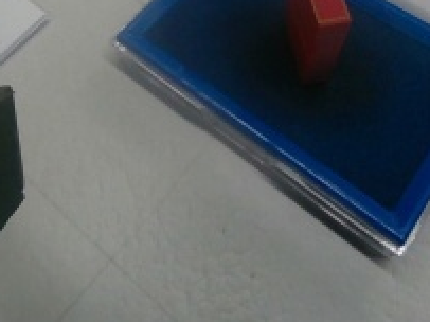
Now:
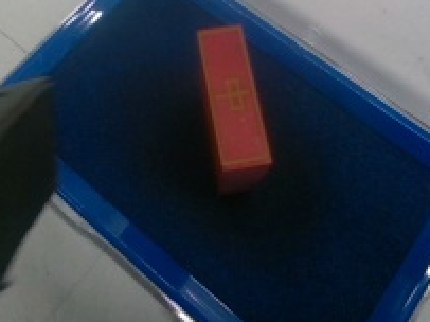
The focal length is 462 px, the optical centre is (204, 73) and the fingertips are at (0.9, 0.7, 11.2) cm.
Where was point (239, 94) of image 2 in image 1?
out of view
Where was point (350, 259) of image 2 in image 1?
[404, 126]
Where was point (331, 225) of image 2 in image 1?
[388, 104]
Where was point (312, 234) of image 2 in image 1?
[374, 110]
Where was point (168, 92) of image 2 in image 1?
[257, 20]
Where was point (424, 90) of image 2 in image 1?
out of view
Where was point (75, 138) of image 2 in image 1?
[192, 50]
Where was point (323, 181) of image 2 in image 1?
[379, 75]
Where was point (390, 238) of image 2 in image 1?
out of view
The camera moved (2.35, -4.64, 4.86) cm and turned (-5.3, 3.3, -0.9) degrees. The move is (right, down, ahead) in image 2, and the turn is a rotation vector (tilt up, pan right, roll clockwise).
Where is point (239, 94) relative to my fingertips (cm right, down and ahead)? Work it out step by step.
Same point in image 1: out of view, so can't triangulate
Depth ≈ 10.6 cm
Right of the camera = (x - centre x) × depth / focal length = (239 - 204) × 10.6 / 462 = 0.8 cm
Down from the camera = (y - centre y) × depth / focal length = (94 - 73) × 10.6 / 462 = 0.5 cm
Offset = (right, down, depth) - fingertips = (0.8, 0.5, 10.6) - (0.9, 0.7, 11.2) = (-0.1, -0.2, -0.6) cm
Between the fingers? yes
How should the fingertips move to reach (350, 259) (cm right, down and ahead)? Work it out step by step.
Same point in image 1: (404, 126)
Lens distortion: small
Corrected for the turn = (404, 126) rotated by (5.3, -3.3, 0.9) degrees = (371, 85)
Shift in y = 85 - 259 = -174 px
Pixels from centre = 85 - 73 = 12 px
Depth = (focal length × move down - pixels from centre × move ahead) / shift = (462 × (-4.64) - 12 × 4.86) / (-174) = (-2143.68 - 58.32) / (-174) = -2202 / (-174) = 12.7 cm
Right of the camera = (x - centre x) × depth / focal length = (350 - 204) × 12.7 / 462 = 4.0 cm
Down from the camera = (y - centre y) × depth / focal length = (259 - 73) × 12.7 / 462 = 5.1 cm
Offset = (right, down, depth) - fingertips = (4.0, 5.1, 12.7) - (0.9, 0.7, 11.2) = (3.1, 4.4, 1.5) cm
Between the fingers? no
